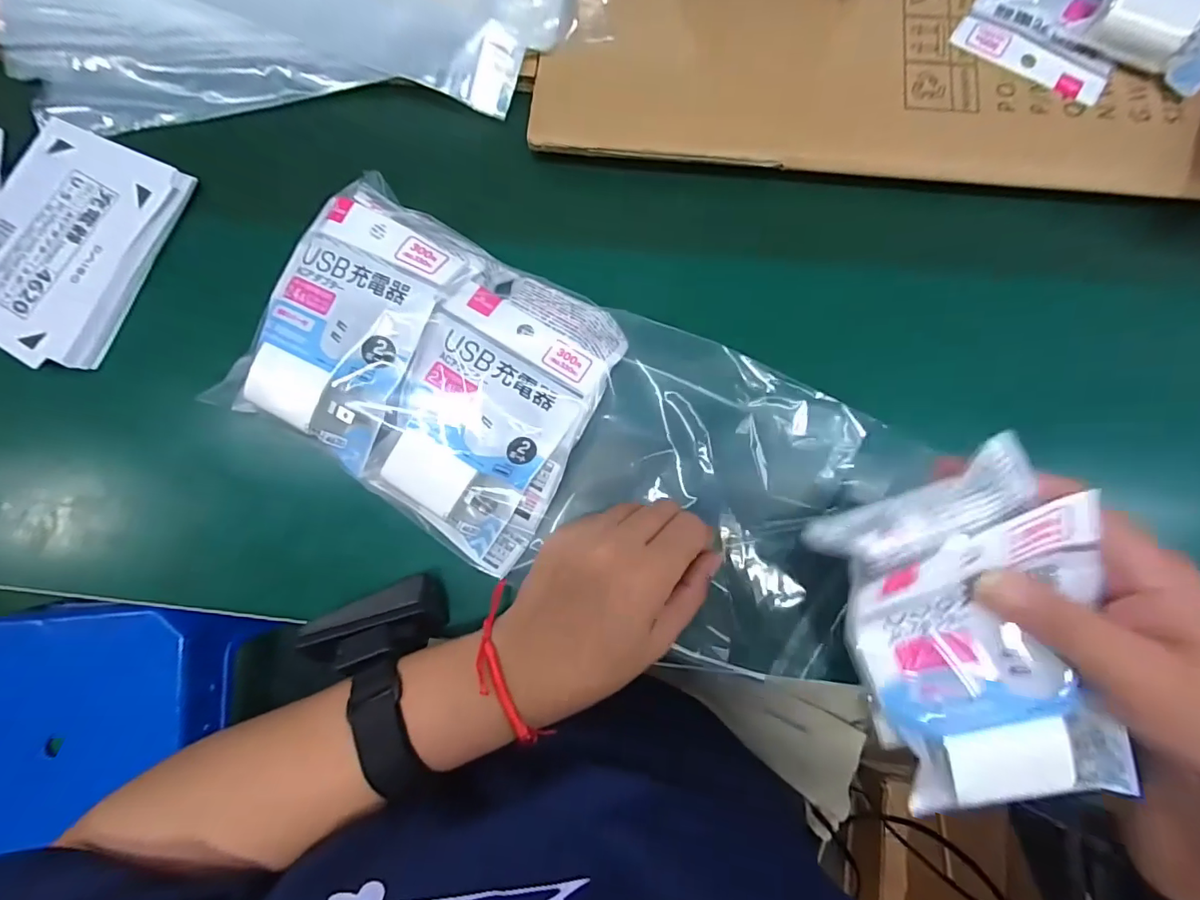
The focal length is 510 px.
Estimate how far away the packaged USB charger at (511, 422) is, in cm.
29.3
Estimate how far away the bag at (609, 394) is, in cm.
30.6
